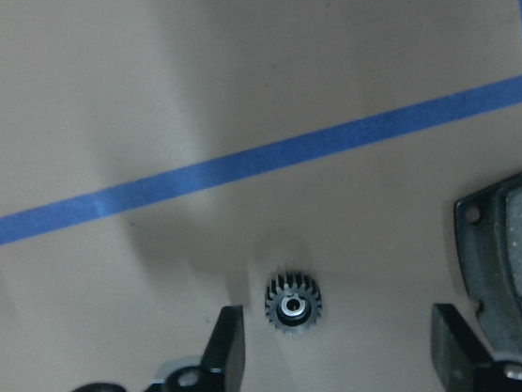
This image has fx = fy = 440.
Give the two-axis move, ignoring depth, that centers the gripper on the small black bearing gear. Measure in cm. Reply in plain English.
In the wrist camera view, aligning the jaws with the small black bearing gear takes a move of 1.6cm left and 0.8cm up.
